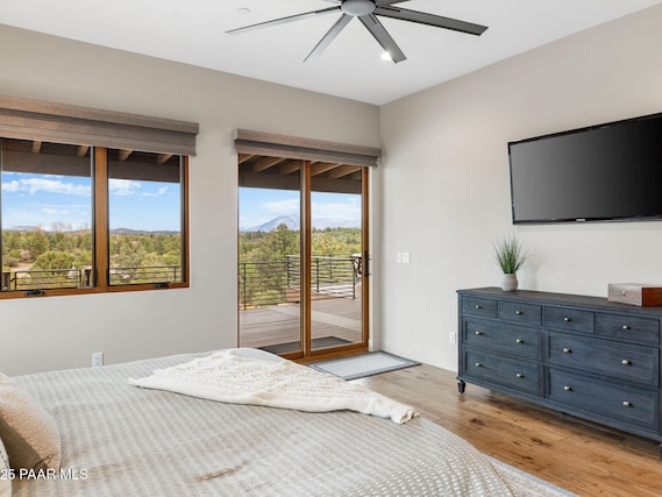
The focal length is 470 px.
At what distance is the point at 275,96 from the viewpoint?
4.64m

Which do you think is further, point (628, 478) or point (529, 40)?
point (529, 40)

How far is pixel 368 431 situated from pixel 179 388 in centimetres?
86

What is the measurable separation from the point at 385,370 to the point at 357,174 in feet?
7.11

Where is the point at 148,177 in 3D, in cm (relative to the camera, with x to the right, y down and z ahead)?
(-154, -60, 404)

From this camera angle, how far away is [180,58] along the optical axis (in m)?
4.04

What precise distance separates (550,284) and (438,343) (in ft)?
4.49

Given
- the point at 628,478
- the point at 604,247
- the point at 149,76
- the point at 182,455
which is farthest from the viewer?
the point at 149,76

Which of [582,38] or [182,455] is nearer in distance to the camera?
[182,455]

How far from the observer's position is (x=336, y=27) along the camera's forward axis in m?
2.72

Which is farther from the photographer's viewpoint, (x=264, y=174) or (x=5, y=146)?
(x=264, y=174)

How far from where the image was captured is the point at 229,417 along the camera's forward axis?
1721 mm

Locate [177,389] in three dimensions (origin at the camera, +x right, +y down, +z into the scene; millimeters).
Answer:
(-640, 588, 1994)

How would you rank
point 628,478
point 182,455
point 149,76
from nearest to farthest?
point 182,455, point 628,478, point 149,76

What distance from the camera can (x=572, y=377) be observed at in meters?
3.03

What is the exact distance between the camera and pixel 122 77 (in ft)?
12.7

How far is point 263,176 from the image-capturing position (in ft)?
15.3

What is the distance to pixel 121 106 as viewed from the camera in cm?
386

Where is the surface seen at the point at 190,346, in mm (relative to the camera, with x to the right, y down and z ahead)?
(-1225, 852, 4158)

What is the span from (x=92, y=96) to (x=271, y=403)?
3.10 metres

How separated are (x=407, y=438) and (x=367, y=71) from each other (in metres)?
3.55

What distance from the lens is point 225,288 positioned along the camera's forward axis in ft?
14.3

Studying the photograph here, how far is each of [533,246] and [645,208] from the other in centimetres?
88
